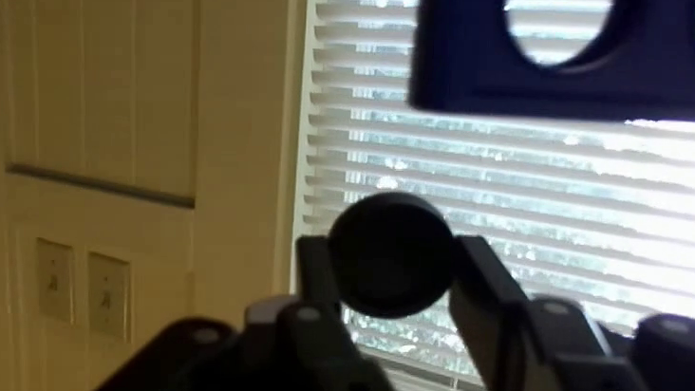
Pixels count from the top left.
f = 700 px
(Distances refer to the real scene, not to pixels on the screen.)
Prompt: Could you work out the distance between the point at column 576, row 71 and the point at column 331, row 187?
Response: Estimated: 57.6 centimeters.

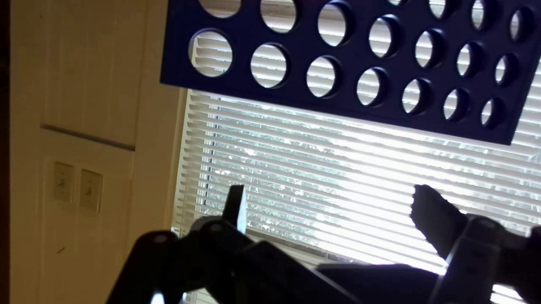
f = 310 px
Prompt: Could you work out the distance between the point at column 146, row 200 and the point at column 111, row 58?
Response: Estimated: 35.8 centimeters.

